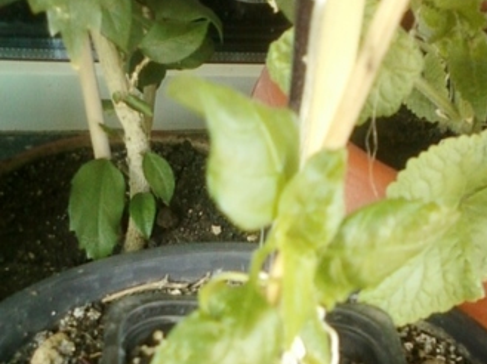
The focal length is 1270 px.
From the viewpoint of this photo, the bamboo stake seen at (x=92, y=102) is 484 millimeters away.
